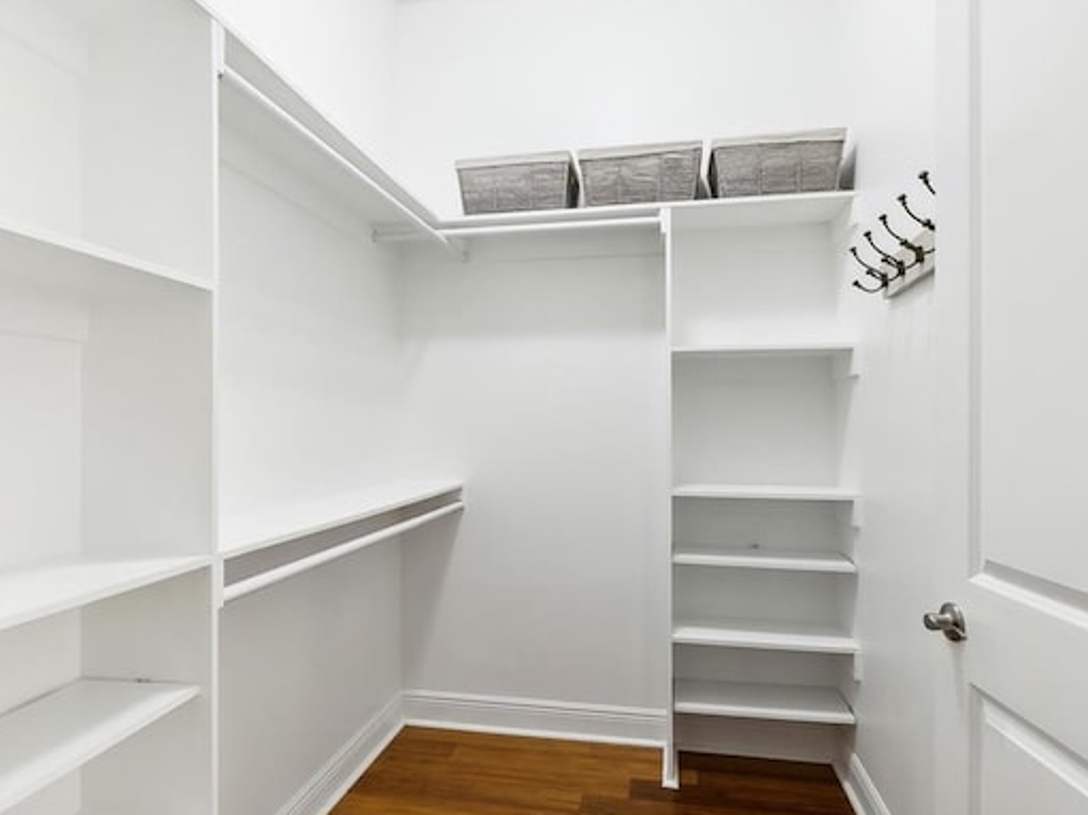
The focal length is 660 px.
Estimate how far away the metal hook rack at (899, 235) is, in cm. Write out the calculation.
Opposite edges: (928, 170), (857, 290)
True span ≈ 35.2 cm
Apparent span = √((928 − 857)² + (290 − 170)²) = 139 px
Depth = focal length × true span ÷ apparent span = 660 × 35.2 ÷ 139 = 167.1 cm
